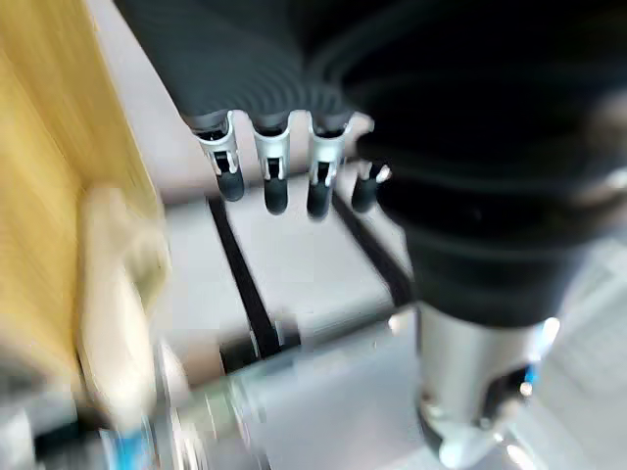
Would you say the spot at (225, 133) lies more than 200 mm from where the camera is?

no

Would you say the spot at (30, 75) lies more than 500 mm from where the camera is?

no

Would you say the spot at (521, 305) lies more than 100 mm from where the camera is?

no

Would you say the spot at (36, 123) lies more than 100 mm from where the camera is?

yes

